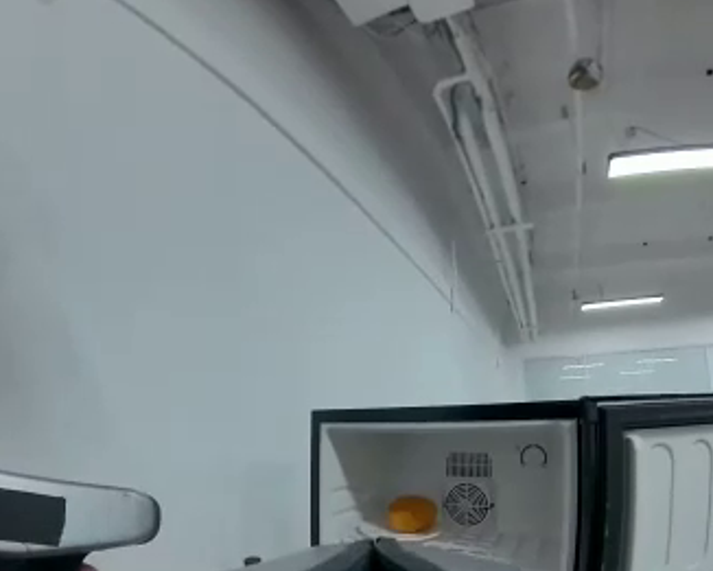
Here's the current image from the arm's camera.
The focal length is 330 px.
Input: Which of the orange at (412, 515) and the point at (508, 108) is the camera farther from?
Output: The point at (508, 108).
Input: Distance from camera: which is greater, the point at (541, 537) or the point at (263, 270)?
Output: The point at (263, 270).
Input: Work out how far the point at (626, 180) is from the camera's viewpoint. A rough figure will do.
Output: 2.7 m.
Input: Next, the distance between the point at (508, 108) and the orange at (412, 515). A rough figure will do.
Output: 2.8 m.
